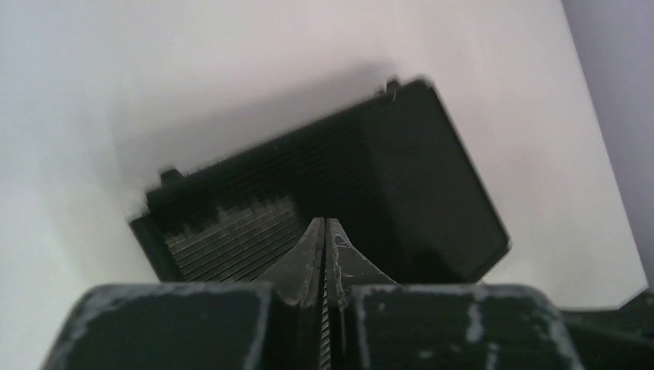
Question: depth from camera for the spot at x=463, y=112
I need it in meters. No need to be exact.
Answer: 0.44 meters

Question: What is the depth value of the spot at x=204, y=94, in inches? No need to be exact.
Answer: 12 inches

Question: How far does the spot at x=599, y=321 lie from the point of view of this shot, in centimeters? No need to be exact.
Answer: 25 centimeters

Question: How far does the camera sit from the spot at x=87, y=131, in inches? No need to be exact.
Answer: 10 inches

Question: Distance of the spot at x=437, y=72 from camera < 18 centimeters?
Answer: no

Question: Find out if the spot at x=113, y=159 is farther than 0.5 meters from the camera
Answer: no

